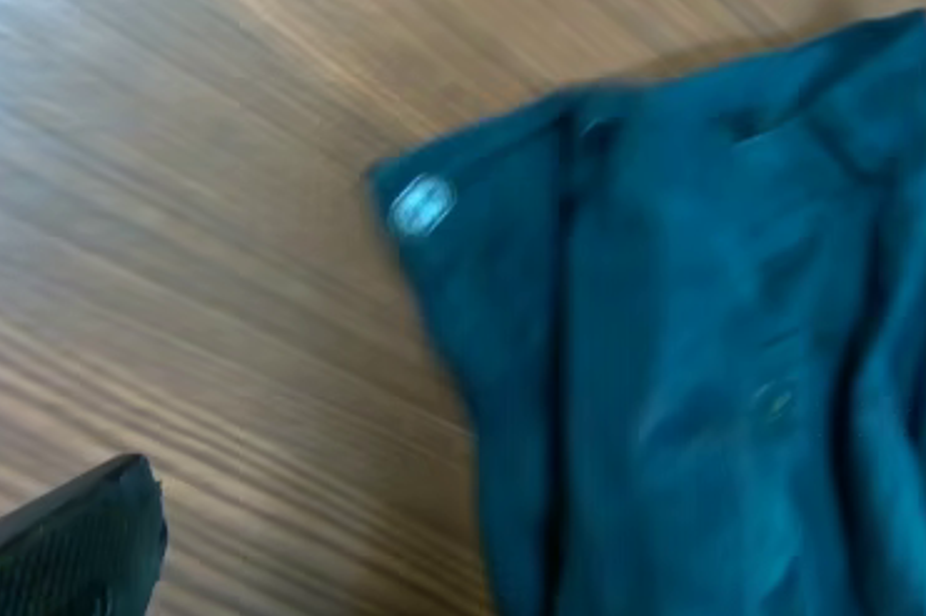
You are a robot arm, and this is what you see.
Which horizontal side of the navy cloth near (x=767, y=390) does the robot's hand occupy in the photo?
A: left
B: right
Answer: A
Taking the button near (x=423, y=203) as the fixed target, in which direction, right or left, must the navy cloth near (x=767, y=390) travel within the frame?
A: left
B: right
Answer: A
vertically in the picture, does the button near (x=423, y=203) go down or up to reach the navy cloth near (x=767, y=390)?
A: down
B: up
Answer: A
